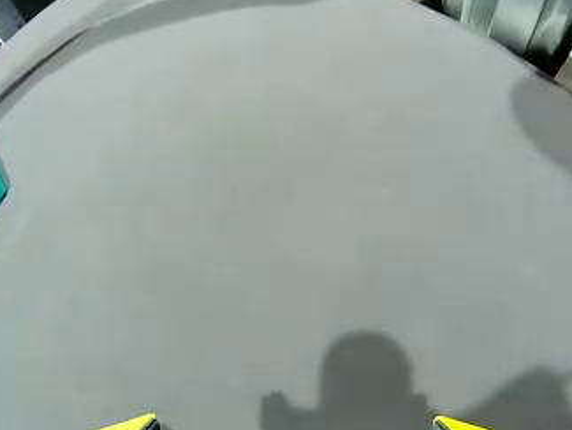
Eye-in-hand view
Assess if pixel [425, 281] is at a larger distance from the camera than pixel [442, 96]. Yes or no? no
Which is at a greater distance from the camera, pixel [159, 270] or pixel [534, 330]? pixel [159, 270]
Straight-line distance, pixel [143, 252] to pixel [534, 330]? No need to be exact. 37 centimetres
